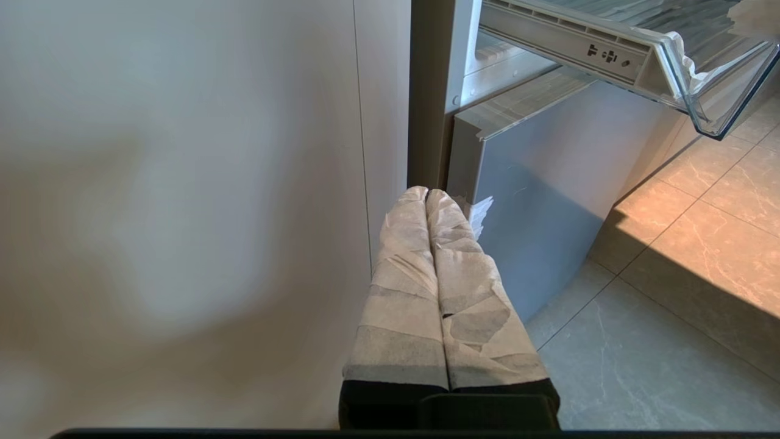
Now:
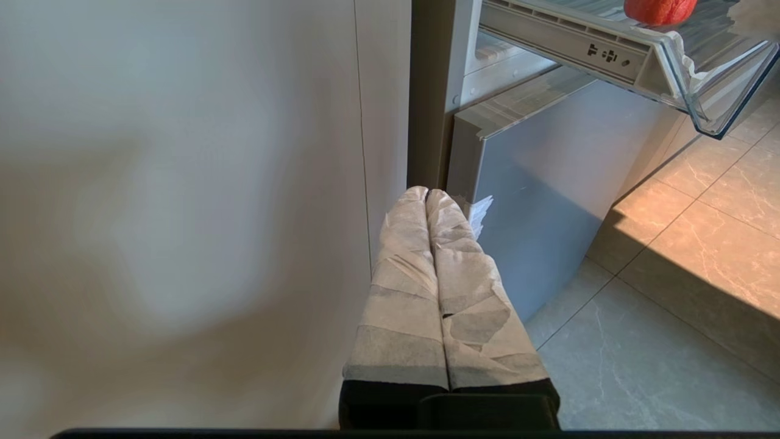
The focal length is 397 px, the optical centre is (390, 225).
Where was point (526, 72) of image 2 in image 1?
[527, 73]
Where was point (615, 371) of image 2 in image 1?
[616, 371]
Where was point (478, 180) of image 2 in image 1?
[478, 181]
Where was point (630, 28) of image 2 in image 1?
[630, 29]
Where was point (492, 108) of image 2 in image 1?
[492, 108]
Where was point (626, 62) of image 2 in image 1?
[626, 62]
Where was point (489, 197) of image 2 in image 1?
[489, 198]
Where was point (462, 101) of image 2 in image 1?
[462, 102]
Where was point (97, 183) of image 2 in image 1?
[97, 185]
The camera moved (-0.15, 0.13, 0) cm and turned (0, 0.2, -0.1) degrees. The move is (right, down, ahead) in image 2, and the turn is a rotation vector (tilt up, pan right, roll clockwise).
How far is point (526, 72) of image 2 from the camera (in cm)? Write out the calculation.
In image 1: (527, 73)
Lens distortion: small
Without the rotation = (527, 73) rotated by (0, -0.2, 0.1) degrees = (526, 73)
Disparity in y = 73 - 72 = 1 px, too small to triangulate
Depth: about 49.7 cm
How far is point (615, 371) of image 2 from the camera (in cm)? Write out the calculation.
In image 1: (616, 371)
Lens distortion: small
Without the rotation = (616, 371) rotated by (0, -0.2, 0.1) degrees = (614, 371)
Disparity in x = 614 - 615 = -1 px, too small to triangulate
Depth: about 104.3 cm
